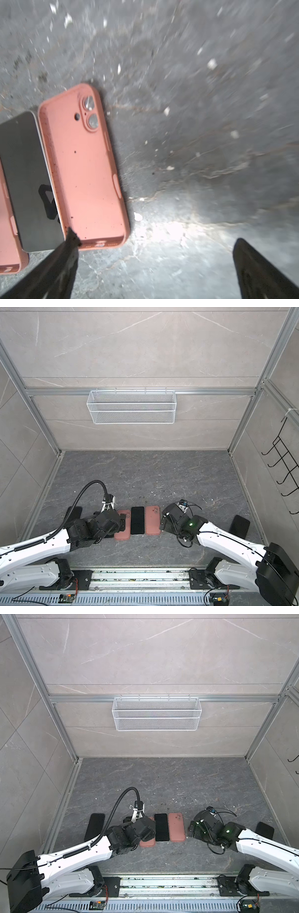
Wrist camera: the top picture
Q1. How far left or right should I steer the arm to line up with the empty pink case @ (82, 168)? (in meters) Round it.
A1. left 0.07

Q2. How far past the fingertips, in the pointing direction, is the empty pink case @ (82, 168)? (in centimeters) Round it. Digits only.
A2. 9

